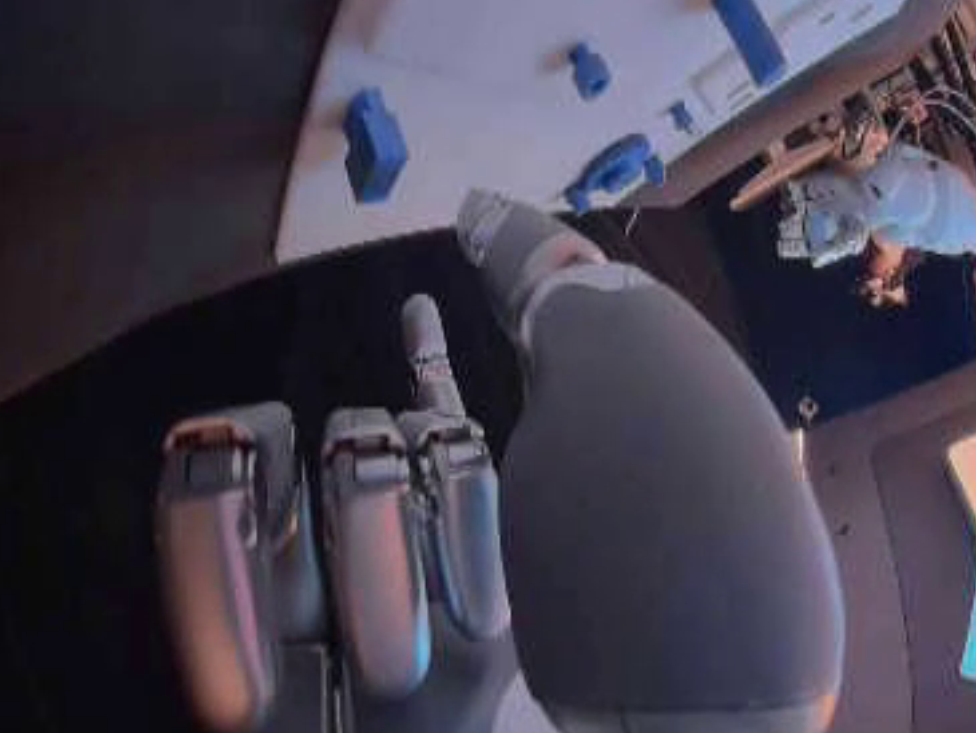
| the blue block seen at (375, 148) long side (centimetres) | 3 |
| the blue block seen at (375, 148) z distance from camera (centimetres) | 10 |
